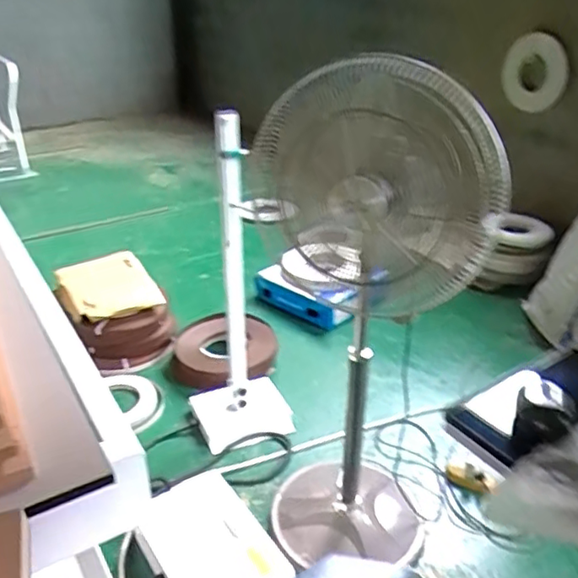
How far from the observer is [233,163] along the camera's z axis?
5.839ft

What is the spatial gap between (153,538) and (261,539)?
276mm

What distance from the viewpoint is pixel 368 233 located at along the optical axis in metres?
1.190

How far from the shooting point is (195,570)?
1.450 m

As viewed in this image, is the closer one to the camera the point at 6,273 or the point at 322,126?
the point at 6,273

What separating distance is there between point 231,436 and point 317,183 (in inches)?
39.33

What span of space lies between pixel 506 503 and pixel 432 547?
1394mm

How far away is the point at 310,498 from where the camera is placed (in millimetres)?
1712

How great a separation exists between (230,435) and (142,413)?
31.4cm

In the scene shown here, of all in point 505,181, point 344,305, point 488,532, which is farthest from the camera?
point 344,305

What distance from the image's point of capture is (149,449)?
191.6 cm

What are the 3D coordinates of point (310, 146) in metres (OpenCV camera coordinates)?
(0.045, -0.292, 1.227)

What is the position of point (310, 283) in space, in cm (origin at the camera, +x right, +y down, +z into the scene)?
(10.4, -2.9, 294.0)

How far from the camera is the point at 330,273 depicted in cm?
288.2

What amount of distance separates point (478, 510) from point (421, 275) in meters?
0.915

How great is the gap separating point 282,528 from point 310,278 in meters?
1.462

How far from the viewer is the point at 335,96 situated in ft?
3.891

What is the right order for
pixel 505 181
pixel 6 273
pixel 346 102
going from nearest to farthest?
pixel 6 273 → pixel 505 181 → pixel 346 102

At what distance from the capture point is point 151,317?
86.95 inches

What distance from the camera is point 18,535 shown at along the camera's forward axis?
306mm

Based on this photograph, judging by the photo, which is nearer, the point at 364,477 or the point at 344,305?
the point at 364,477

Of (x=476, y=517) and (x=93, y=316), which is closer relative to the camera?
(x=476, y=517)

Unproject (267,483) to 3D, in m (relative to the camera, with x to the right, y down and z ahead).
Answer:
(-0.066, 0.580, 1.784)
